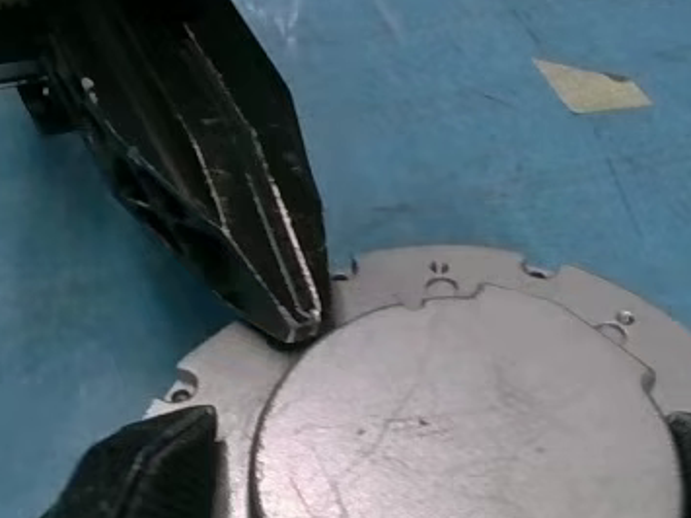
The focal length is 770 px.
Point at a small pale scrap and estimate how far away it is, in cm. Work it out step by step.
Pixel: (586, 90)
Edges: (549, 85), (648, 104)
Apparent size = √((648 - 549)² + (104 - 85)²) = 101 px
True size ≈ 2.8 cm
Depth = focal length · true size / apparent size = 770 · 2.8 / 101 = 21.3 cm
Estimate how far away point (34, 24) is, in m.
0.13
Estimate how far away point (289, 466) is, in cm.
9.5
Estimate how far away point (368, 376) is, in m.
0.10
